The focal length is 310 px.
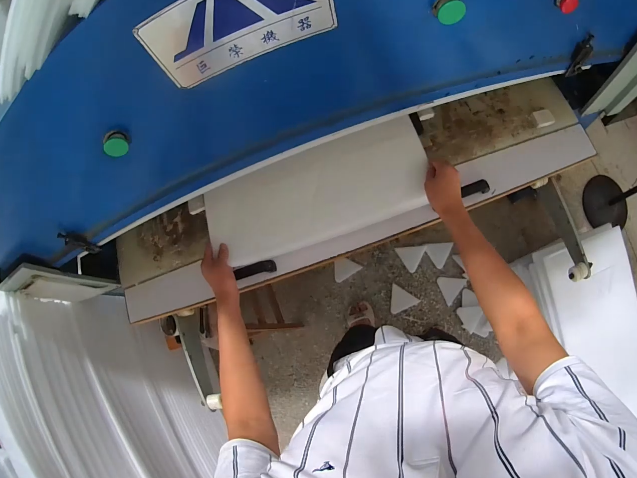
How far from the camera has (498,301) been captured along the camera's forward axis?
42.2 cm

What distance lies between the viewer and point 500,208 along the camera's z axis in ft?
4.34

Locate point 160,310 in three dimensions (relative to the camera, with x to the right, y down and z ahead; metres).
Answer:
(-0.444, 0.202, 0.759)

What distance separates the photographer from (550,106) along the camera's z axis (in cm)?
58.3

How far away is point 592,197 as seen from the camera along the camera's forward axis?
1.24 meters

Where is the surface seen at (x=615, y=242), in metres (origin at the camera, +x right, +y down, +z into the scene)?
(1.354, 0.059, 0.925)

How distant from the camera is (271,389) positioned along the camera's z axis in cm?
157.7

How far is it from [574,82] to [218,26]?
95.3 cm

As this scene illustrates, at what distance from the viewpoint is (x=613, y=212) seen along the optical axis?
3.882 feet

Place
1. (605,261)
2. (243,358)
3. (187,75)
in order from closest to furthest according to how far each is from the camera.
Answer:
(187,75)
(243,358)
(605,261)

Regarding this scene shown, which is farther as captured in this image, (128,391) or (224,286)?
(128,391)

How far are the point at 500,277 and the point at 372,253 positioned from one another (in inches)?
44.73

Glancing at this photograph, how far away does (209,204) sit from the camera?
0.68 meters

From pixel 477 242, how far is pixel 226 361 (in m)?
0.49

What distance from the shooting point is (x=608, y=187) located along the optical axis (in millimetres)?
1195

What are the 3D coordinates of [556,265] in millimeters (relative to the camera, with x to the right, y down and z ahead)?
(972, 136, 994)

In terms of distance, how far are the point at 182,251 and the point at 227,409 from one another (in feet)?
1.43

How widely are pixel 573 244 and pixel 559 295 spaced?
0.58 metres

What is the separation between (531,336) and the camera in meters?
0.35

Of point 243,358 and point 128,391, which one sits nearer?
point 243,358

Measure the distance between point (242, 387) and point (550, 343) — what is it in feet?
1.62

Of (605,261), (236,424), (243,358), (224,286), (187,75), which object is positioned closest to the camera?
(187,75)

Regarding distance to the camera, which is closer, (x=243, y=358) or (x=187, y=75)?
(x=187, y=75)
